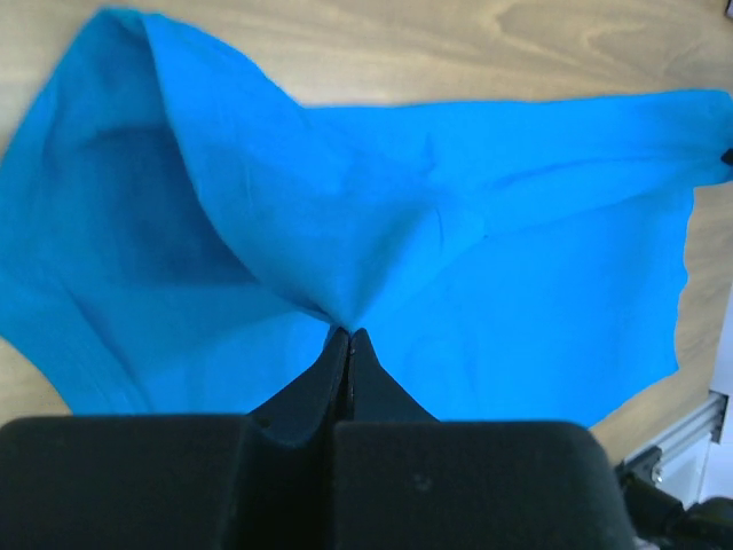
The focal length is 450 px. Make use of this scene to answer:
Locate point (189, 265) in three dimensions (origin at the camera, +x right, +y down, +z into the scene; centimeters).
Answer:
(-8.8, -0.8, 21.9)

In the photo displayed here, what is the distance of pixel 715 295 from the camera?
0.67m

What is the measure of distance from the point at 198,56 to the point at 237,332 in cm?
13.4

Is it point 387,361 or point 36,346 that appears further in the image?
point 387,361

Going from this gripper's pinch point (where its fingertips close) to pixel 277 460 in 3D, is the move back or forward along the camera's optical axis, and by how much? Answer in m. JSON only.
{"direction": "back", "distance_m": 0.104}

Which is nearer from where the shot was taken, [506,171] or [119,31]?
[119,31]

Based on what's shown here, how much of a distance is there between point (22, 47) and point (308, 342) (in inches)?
7.33

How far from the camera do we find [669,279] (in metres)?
0.55

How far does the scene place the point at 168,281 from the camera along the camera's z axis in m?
0.21

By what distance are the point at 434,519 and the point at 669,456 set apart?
0.86 meters

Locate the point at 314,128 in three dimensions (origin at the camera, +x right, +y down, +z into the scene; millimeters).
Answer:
(-29, -81, 237)

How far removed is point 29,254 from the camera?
0.18 metres

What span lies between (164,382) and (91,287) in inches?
2.34

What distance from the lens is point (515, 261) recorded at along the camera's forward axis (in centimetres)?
37.0

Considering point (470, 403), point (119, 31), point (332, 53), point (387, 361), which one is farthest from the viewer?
point (470, 403)

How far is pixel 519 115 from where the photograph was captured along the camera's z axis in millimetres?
337

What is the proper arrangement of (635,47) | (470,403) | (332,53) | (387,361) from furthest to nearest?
(635,47), (470,403), (387,361), (332,53)

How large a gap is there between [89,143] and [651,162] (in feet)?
1.57

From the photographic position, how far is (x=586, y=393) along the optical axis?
1.605ft

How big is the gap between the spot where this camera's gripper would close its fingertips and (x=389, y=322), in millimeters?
157

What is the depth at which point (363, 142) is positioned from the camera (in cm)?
26.2

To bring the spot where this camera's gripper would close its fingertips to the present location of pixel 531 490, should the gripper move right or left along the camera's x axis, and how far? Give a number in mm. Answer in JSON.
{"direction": "right", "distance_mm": 17}

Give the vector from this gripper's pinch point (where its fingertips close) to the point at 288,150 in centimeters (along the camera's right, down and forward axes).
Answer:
(-3.4, -8.1, 7.1)

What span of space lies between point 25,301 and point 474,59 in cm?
29.2

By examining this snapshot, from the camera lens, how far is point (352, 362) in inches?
4.31

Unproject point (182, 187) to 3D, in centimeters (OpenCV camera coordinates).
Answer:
(-8.8, -4.4, 20.9)
